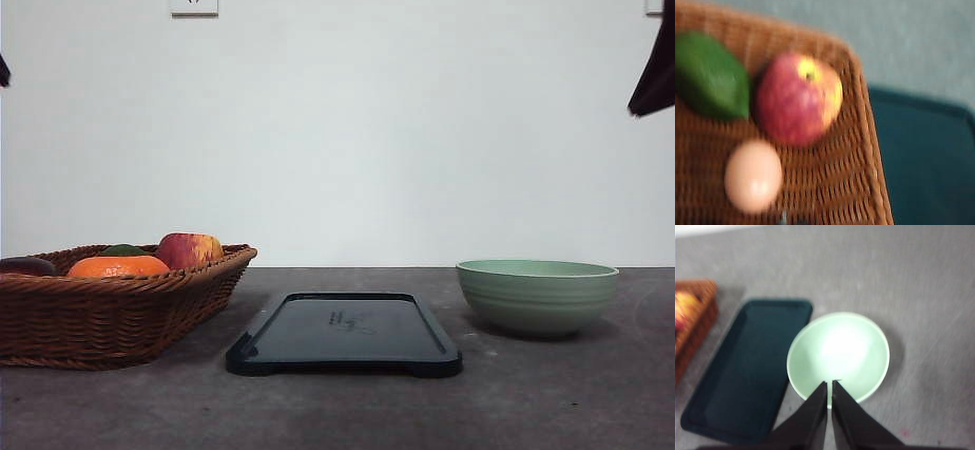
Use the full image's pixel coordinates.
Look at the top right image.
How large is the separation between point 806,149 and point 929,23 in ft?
1.029

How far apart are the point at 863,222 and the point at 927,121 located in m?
0.199

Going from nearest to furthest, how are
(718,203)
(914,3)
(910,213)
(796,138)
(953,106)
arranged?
(718,203) < (796,138) < (910,213) < (953,106) < (914,3)

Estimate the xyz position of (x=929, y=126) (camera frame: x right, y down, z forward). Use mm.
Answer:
(117, 15, 483)

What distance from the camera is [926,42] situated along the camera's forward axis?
22.63 inches

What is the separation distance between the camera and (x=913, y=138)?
46.1 cm

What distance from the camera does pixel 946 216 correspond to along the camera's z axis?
42.2 cm

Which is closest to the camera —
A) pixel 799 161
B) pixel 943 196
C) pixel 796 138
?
pixel 796 138

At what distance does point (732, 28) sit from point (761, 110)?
81 mm

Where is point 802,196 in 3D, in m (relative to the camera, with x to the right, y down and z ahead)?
(-0.020, 0.072, 0.355)

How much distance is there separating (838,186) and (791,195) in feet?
0.135

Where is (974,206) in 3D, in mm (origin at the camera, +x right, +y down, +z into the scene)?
(155, 98, 446)

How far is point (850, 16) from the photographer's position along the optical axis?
53.5 centimetres

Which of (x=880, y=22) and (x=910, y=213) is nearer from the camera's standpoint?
(x=910, y=213)

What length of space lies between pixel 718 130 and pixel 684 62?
0.067 m

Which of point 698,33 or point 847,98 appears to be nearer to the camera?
point 698,33

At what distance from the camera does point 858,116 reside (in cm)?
36.5

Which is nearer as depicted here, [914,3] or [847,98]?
[847,98]

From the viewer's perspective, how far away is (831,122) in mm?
353

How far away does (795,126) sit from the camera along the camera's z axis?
333 millimetres

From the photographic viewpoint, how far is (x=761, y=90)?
33.7 centimetres

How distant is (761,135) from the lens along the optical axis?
14.58 inches

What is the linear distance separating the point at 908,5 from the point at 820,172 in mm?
331
